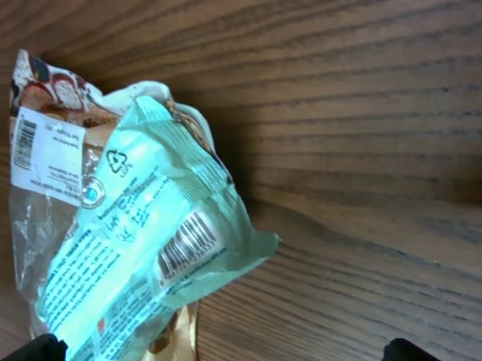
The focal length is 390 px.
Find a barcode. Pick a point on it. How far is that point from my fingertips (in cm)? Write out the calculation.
Where the fingertips would meet: at (233, 356), depth ≈ 9.5 cm
Barcode: at (193, 241), depth ≈ 13.8 cm
Ahead = object depth - fingertip depth = 13.8 - 9.5 = 4.3 cm
Right of the fingertips ≈ -1.4 cm
Down from the fingertips ≈ -2.5 cm
Total distance = √(ahead² + right² + down²) = √(4.3² + (-1.4)² + (-2.5)²) = 5.2 cm
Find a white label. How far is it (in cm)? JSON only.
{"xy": [47, 145], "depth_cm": 18.2}
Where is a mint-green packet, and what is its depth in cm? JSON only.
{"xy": [163, 240], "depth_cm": 14.7}
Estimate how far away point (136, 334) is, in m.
0.153
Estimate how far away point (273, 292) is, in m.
0.172
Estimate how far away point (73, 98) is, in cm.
18.1
